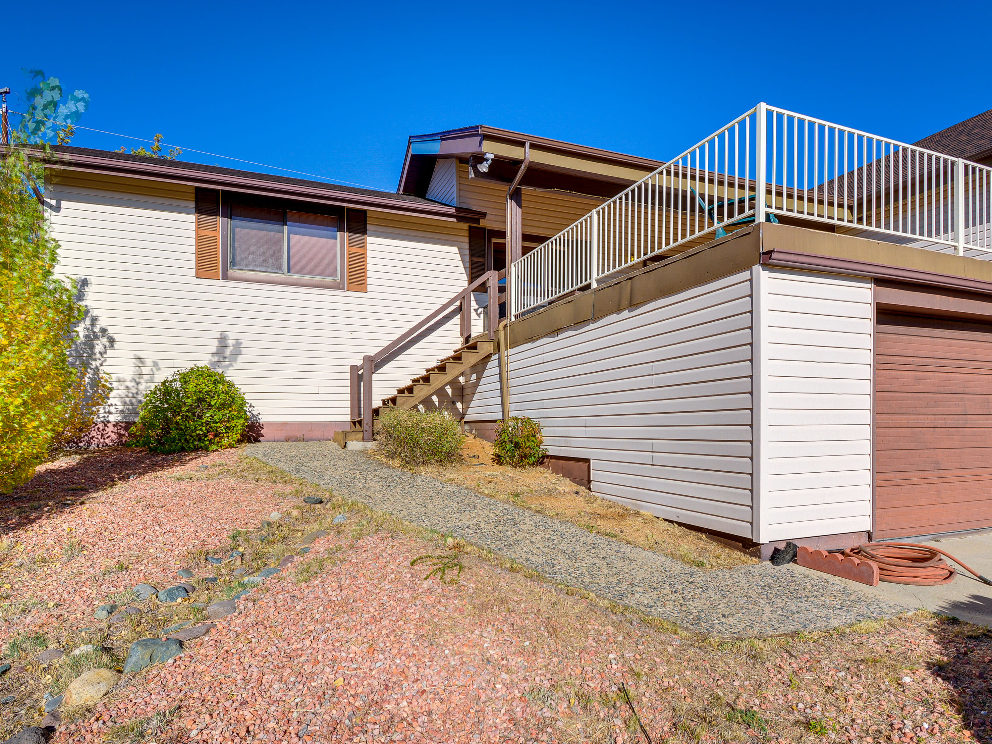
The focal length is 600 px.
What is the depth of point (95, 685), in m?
3.047
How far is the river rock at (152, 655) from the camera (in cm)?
332.4
